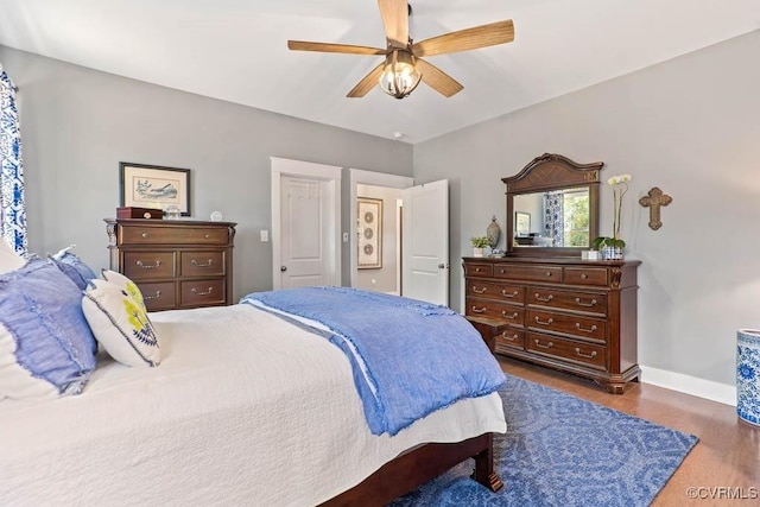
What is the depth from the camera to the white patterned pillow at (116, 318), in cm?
114.7
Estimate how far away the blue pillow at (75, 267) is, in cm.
150.8
